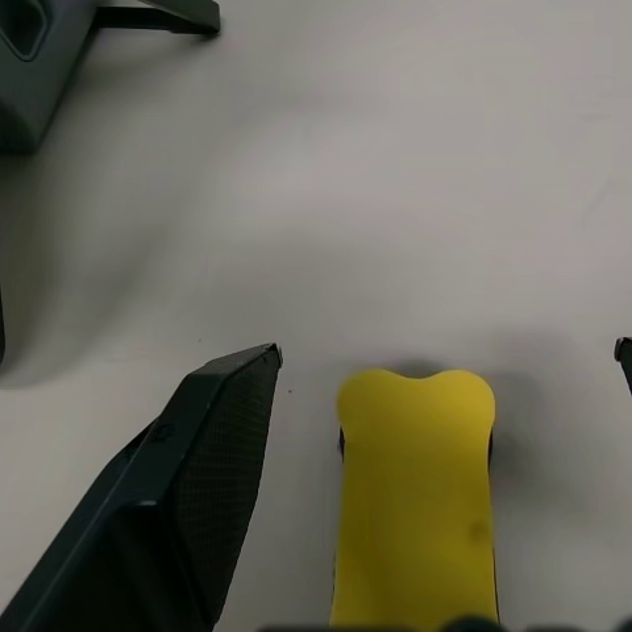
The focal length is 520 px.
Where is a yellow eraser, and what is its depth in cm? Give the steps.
Position in the image: (416, 494)
Endpoints: (341, 500), (490, 500)
Size in the image = 490 - 341 = 149 px
Real size ≈ 3.1 cm
Depth = focal length × real size / size in the image = 520 × 3.1 / 149 = 10.8 cm
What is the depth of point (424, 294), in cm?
14.9
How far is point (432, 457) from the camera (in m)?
0.109
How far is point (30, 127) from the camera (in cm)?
14.8
